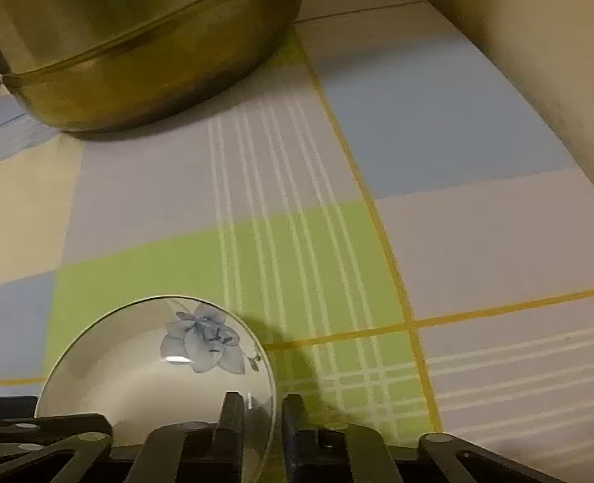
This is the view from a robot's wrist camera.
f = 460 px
Is the distance from the camera to pixel <527, 274> smaller than the distance from the camera to pixel <429, 82>?
A) Yes
B) No

A

Quick one: depth of pixel <73, 158>?
A) 59 cm
B) 16 cm
C) 31 cm
D) 9 cm

C

Which has more distance from the camera: pixel <529, 92> or pixel <441, 23>?
A) pixel <441, 23>
B) pixel <529, 92>

A

